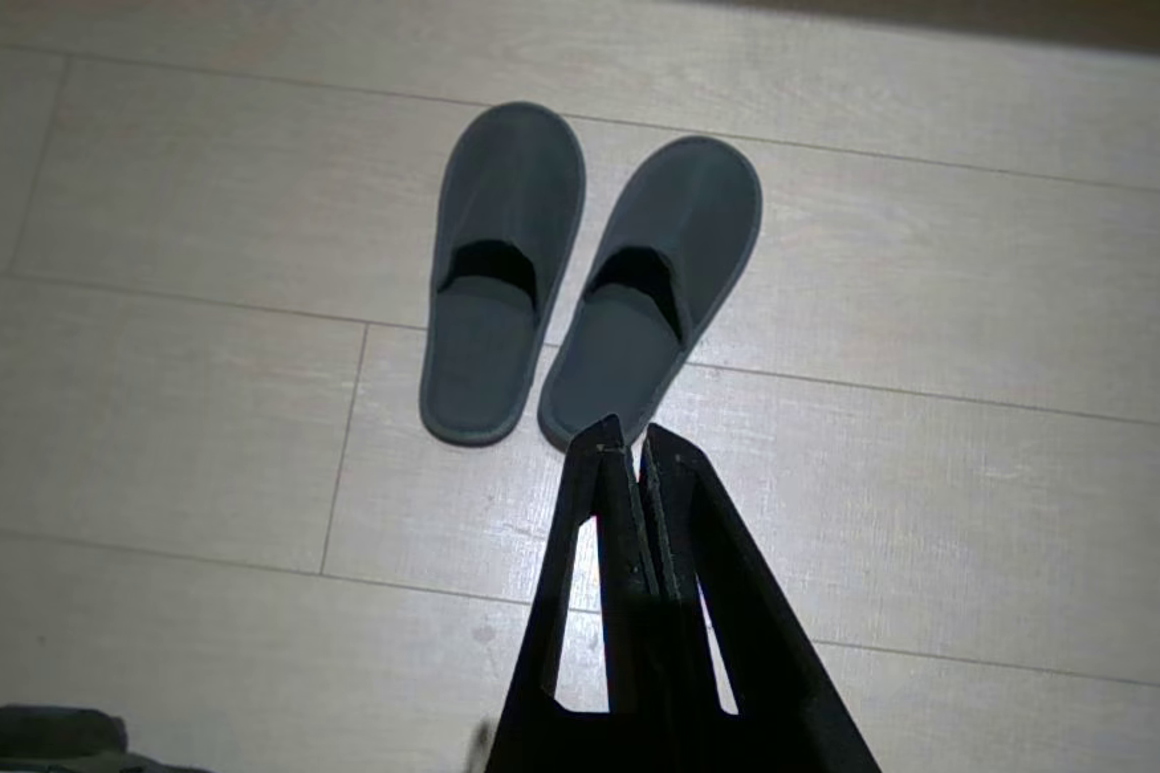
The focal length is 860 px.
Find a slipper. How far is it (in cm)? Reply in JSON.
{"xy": [508, 214], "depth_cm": 61.2}
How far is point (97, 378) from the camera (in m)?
0.65
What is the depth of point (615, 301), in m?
0.65
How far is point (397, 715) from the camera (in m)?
0.61
